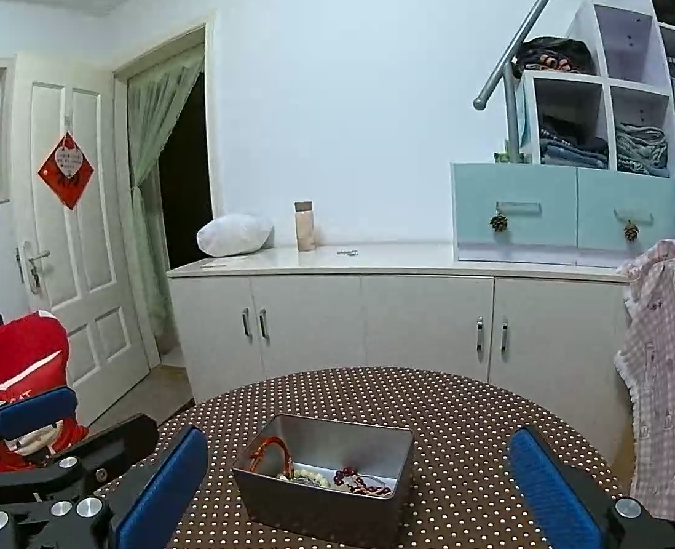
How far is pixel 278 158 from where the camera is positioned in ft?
5.306

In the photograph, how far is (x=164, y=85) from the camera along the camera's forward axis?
191.3cm

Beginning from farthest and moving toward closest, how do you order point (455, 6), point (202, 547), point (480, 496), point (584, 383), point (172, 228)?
point (172, 228) → point (455, 6) → point (584, 383) → point (480, 496) → point (202, 547)

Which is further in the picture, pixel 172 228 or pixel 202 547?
pixel 172 228

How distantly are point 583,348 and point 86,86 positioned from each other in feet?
8.537

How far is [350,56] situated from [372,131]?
0.351m

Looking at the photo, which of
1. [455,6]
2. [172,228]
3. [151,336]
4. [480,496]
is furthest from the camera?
[172,228]

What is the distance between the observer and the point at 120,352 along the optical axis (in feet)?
6.437

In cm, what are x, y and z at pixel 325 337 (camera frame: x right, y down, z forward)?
(-3.8, 19.4, 116.7)

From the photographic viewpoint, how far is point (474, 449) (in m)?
0.365

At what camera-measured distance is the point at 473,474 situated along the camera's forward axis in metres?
0.324

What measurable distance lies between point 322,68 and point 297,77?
0.120 metres

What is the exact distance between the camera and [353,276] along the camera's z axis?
43.16 inches

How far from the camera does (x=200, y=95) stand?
6.647 ft

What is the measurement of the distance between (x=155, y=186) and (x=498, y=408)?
2.597m

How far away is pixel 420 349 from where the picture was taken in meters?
1.069

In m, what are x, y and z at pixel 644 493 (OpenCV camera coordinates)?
(0.799, 0.538, 0.615)

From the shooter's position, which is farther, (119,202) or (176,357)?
(176,357)

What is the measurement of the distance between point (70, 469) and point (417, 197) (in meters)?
1.466

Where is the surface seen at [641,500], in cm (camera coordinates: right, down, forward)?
(80.1, 56.2, 61.9)

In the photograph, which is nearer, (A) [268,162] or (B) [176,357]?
(A) [268,162]

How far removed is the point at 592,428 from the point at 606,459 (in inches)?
6.34

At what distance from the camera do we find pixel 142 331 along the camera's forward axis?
2.209 metres
